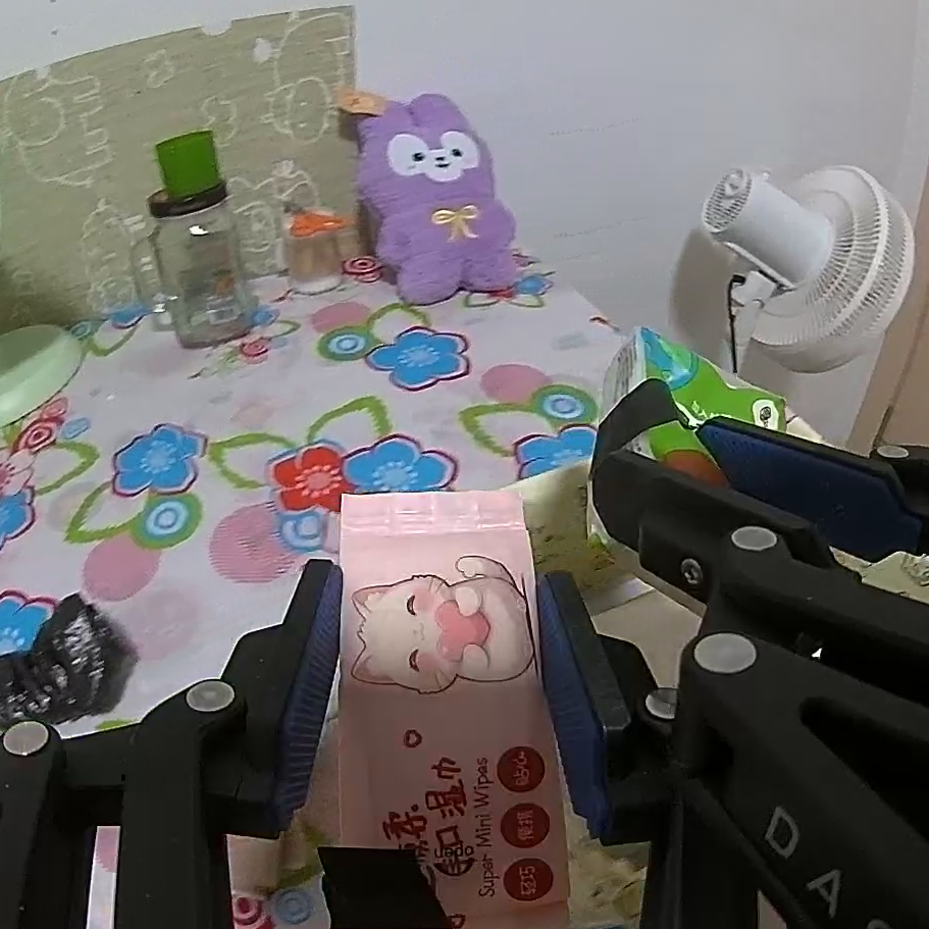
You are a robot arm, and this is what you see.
(1) Viewing this photo on a small screen that starts at the top and scrolls down, which of the purple plush toy or the pink wipes pack comes into view last?
Solution: The pink wipes pack.
(2) If a torch held at the camera lights two identical objects, which ends up lit more strongly, the pink wipes pack or the purple plush toy?
Solution: The pink wipes pack.
